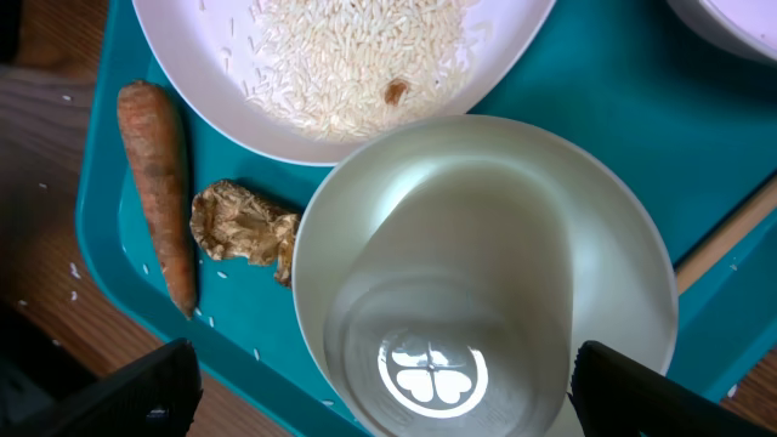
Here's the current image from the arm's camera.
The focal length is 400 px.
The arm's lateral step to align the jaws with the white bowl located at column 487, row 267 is 2.1 cm right.
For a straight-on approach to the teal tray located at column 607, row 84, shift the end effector 8.0 cm right and 5.6 cm up.
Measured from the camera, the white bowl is 8.2 cm away.
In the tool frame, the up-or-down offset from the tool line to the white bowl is 2.8 cm up.
